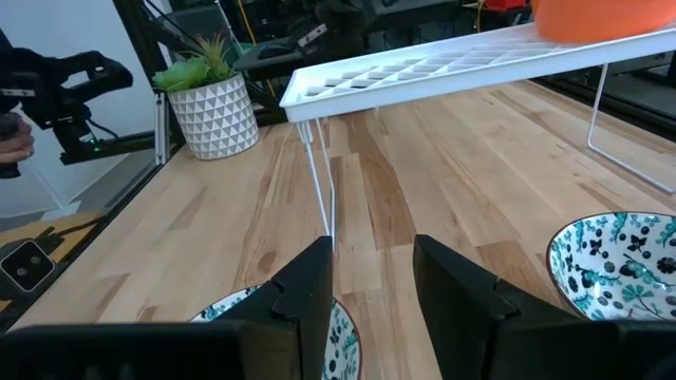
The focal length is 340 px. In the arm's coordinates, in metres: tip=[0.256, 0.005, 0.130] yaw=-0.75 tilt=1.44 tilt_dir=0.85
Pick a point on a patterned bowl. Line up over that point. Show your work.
Patterned bowl: at (611, 251)
Spot straight below the gripper: below the picture
Offset right in the picture: about 0.155 m
Offset up in the picture: about 0.098 m
Picture right, in the arm's axes = (cos(yaw), sin(yaw)) = (cos(-0.75), sin(-0.75)) = (0.732, -0.682)
Picture up, in the arm's axes = (-sin(yaw), cos(yaw)) = (0.682, 0.732)
Move = offset right * picture right + offset up * picture up = 0.155 * (0.732, -0.682) + 0.098 * (0.682, 0.732) = (0.180, -0.034) m
Goal = tip + move = (0.256, 0.005) + (0.180, -0.034) = (0.436, -0.029) m
Distance to move = sqrt(0.180^2 + (-0.034)^2) = 0.183 m
Lined up before moving (within 0.02 m)? 0.183 >= 0.02, so no
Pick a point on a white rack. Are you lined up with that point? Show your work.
White rack: at (397, 68)
Spot straight below the gripper: below the picture
Offset right in the picture: about 0.044 m
Offset up in the picture: about 0.254 m
Picture right, in the arm's axes = (cos(yaw), sin(yaw)) = (cos(-0.75), sin(-0.75)) = (0.732, -0.682)
Picture up, in the arm's axes = (-sin(yaw), cos(yaw)) = (0.682, 0.732)
Move = offset right * picture right + offset up * picture up = 0.044 * (0.732, -0.682) + 0.254 * (0.682, 0.732) = (0.205, 0.156) m
Goal = tip + move = (0.256, 0.005) + (0.205, 0.156) = (0.461, 0.161) m
Distance to move = sqrt(0.205^2 + 0.156^2) = 0.258 m
Lined up (within 0.02 m)? 0.258 >= 0.02, so no
